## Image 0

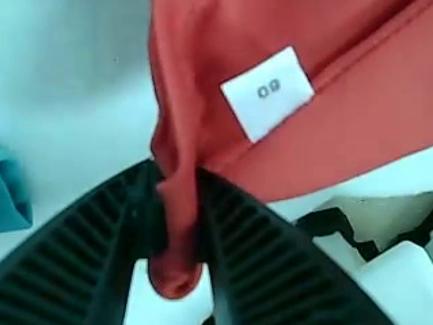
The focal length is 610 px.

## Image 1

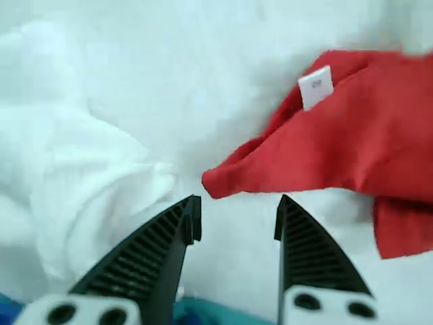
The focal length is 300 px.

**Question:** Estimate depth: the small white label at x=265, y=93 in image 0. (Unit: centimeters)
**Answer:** I'd say 15.2 centimetres.

